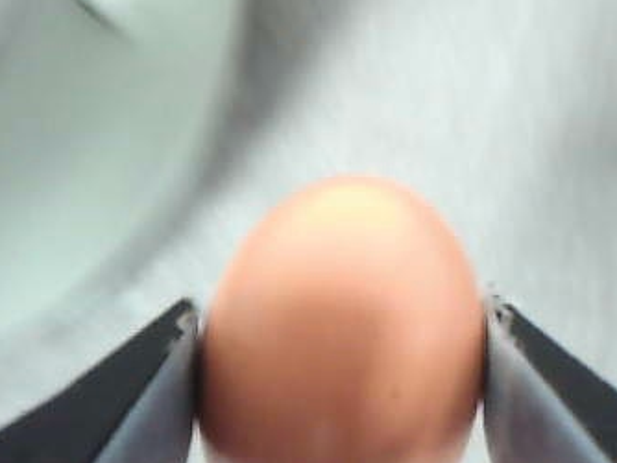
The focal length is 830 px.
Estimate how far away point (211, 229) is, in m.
0.288
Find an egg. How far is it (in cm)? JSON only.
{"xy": [342, 366], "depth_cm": 10.6}
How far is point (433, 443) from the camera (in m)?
0.109
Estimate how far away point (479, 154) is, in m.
0.278
